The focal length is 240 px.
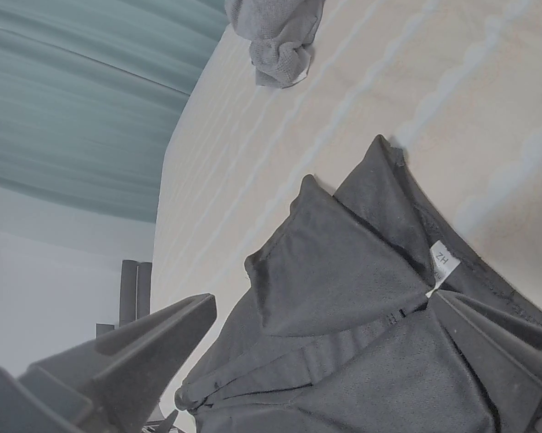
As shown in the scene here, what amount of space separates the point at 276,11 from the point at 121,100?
64.28 inches

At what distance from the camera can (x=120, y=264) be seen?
226.9 centimetres

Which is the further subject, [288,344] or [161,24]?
[161,24]

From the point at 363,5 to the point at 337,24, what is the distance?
44mm

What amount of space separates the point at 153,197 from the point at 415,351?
8.281ft

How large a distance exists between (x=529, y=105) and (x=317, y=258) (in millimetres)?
196

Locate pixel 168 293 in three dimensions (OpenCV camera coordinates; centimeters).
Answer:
(-31.7, 24.0, 71.8)

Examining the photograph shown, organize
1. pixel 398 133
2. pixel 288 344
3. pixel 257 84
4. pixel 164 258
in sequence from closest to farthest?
pixel 398 133
pixel 288 344
pixel 257 84
pixel 164 258

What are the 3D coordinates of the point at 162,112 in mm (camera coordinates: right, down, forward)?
(-792, -705, 1545)

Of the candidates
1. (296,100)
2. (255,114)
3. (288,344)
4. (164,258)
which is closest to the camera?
(288,344)

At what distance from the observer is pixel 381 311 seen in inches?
5.85

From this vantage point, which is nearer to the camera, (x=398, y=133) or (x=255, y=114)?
(x=398, y=133)

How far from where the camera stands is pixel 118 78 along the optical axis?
1276mm

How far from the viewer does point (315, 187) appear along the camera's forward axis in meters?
0.213

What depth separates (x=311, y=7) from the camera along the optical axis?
0.874 ft

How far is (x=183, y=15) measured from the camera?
1.042 m

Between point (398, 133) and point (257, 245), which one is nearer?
point (398, 133)

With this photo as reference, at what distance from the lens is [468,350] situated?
0.058 meters

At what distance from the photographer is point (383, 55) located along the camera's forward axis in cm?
17.2

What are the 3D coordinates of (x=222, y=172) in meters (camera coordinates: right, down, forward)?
(-0.095, -0.083, 0.462)

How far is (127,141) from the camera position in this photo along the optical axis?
5.586 ft

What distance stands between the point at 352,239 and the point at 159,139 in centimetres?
191.5

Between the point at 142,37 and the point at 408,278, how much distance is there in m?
1.679
